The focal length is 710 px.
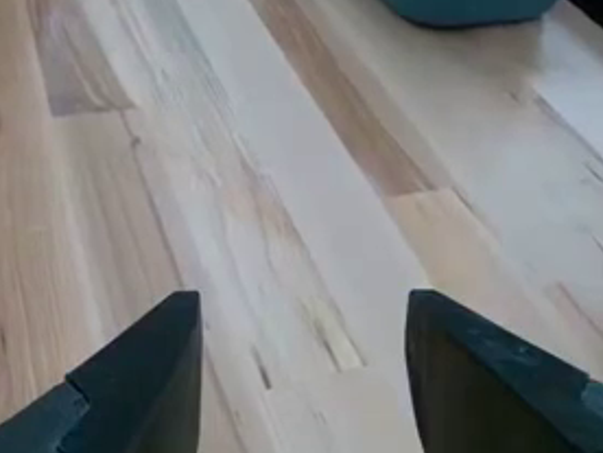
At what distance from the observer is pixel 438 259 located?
30.0 centimetres

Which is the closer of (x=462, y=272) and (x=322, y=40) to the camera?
(x=462, y=272)

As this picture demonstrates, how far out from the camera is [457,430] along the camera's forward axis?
86 millimetres

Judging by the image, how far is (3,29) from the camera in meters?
0.365

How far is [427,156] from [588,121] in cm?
10.6

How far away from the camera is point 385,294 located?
28.1cm

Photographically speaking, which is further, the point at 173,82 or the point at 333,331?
the point at 173,82

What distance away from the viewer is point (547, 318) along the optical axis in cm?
28.8

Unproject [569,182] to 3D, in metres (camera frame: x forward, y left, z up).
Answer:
(0.352, -0.127, 0.021)

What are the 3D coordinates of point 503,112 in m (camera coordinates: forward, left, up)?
(0.386, -0.106, 0.061)

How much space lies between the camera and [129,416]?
0.218 ft

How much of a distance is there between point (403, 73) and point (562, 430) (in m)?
0.350

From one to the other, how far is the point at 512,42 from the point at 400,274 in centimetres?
22.0

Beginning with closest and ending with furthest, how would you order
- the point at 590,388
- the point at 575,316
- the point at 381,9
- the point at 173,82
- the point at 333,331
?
the point at 590,388 < the point at 333,331 < the point at 575,316 < the point at 173,82 < the point at 381,9

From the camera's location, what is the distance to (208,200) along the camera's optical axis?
302mm

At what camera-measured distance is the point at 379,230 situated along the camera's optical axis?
1.003 ft

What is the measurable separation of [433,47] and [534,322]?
0.200 meters

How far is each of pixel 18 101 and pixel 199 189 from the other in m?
0.103

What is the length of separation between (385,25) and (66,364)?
0.961 ft

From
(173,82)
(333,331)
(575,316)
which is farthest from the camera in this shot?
(173,82)

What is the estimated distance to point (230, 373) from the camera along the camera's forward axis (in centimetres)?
24.4

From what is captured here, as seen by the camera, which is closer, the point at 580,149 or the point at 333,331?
the point at 333,331

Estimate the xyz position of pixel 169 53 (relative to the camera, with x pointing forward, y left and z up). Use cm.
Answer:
(37.6, 7.2, 9.4)
